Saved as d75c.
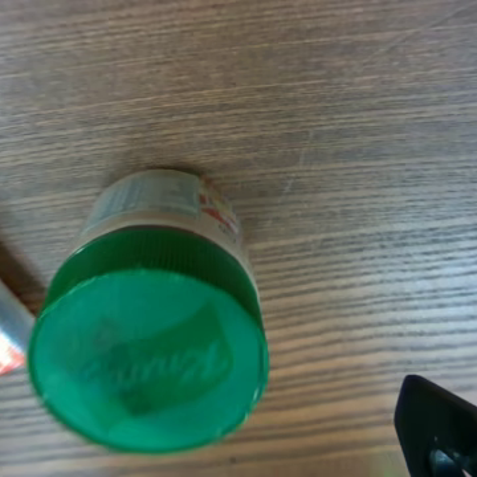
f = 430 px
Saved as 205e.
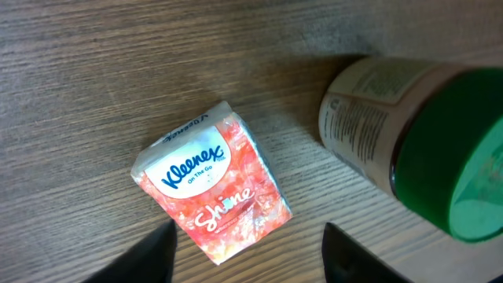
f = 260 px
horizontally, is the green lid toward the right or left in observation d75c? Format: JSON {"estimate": "left"}
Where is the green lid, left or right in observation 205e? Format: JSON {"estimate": "right"}
